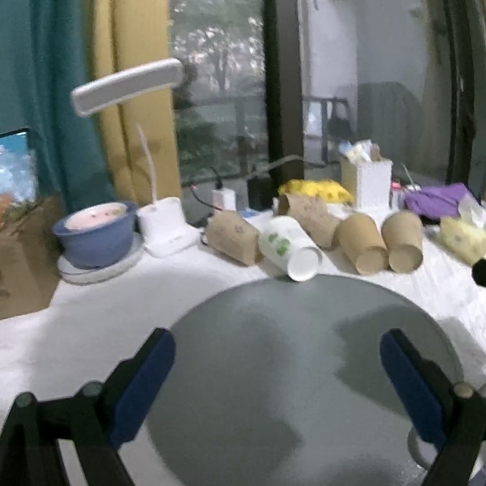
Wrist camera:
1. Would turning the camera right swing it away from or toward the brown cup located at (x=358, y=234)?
toward
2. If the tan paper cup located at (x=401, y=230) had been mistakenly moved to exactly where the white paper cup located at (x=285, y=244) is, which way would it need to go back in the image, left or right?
right
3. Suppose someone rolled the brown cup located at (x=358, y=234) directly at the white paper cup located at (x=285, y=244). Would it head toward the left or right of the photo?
left
